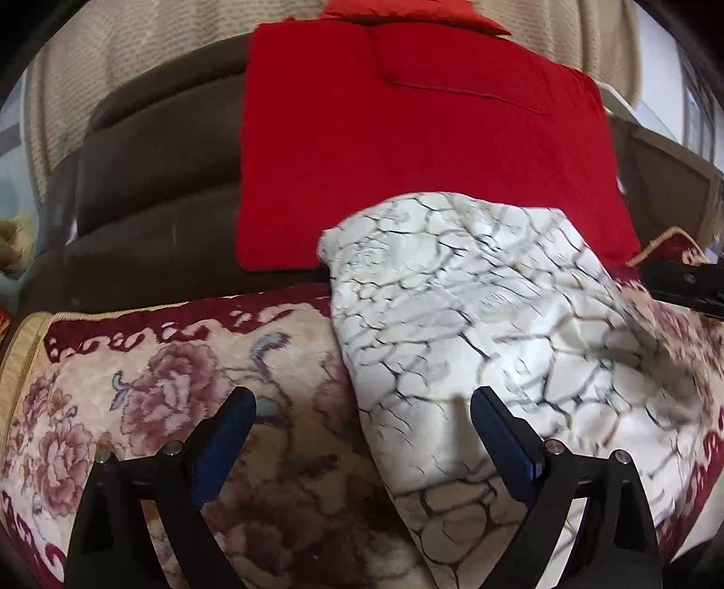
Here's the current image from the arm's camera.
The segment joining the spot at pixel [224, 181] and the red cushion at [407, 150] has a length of eleven inches.
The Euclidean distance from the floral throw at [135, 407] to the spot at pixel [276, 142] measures fifteen inches.
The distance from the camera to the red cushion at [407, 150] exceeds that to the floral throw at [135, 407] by seven inches.
